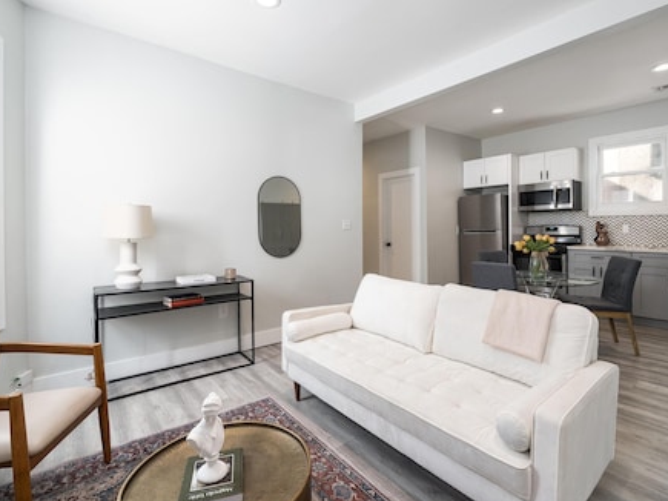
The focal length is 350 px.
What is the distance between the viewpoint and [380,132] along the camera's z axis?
17.9 ft

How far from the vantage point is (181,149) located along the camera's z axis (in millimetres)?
3128

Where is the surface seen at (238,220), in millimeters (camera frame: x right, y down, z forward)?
(-898, -310, 3480)

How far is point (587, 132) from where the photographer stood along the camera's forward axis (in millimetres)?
4570

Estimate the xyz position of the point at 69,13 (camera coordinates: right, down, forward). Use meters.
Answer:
(-1.89, -1.72, 2.56)

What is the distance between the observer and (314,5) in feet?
7.63

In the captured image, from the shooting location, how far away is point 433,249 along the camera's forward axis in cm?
526

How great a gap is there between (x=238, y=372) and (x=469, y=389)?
1992 millimetres

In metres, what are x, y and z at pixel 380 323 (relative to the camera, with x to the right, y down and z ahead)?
(0.35, 0.50, 2.54)

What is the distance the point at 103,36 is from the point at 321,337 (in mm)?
2855

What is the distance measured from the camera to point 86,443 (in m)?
2.15

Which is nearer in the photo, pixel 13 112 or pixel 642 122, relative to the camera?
pixel 13 112

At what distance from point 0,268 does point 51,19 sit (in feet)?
5.87

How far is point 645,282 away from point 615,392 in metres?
3.27

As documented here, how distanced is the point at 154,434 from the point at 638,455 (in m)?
2.63

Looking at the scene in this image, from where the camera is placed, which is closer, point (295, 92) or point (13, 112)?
point (13, 112)

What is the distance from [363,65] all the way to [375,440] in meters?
3.04

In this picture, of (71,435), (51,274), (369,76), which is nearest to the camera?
(71,435)

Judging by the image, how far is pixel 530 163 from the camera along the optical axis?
4.97 meters

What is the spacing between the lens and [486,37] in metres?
2.65

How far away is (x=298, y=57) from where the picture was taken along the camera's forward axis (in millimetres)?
3081

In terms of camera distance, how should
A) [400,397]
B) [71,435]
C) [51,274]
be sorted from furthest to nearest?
[51,274] → [71,435] → [400,397]
